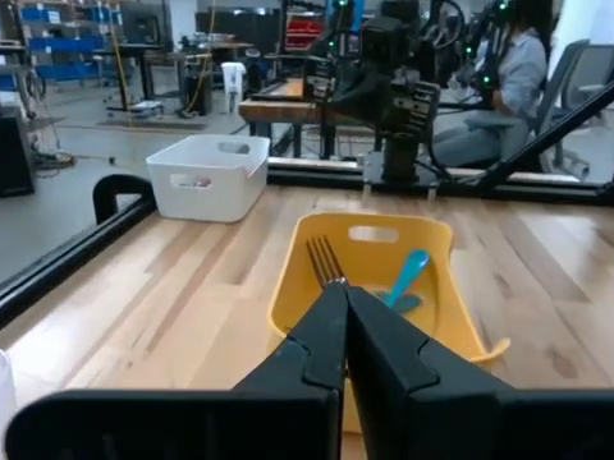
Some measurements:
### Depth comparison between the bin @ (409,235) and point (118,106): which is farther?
Point (118,106)

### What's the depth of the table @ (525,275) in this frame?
0.464 meters

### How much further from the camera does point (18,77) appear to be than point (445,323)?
3.852 meters

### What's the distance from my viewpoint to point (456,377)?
0.060 meters

